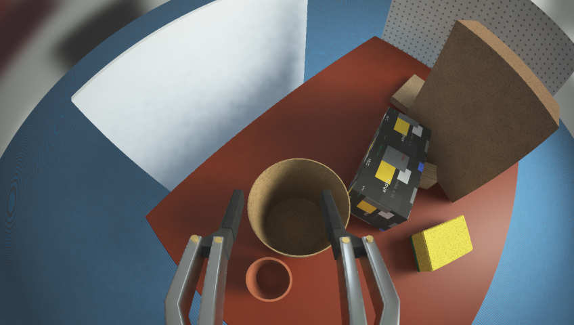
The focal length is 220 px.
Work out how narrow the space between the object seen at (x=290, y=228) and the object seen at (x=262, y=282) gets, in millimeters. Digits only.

6

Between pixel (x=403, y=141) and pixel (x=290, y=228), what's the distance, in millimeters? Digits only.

198

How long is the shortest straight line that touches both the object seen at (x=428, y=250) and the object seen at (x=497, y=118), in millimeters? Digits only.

34

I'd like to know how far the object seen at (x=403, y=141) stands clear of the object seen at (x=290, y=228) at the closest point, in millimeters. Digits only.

23

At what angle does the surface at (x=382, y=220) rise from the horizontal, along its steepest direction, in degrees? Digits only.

90

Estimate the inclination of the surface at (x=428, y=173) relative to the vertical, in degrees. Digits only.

90

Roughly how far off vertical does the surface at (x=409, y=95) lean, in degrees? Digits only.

90

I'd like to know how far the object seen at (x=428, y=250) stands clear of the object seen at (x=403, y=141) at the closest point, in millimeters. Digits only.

45

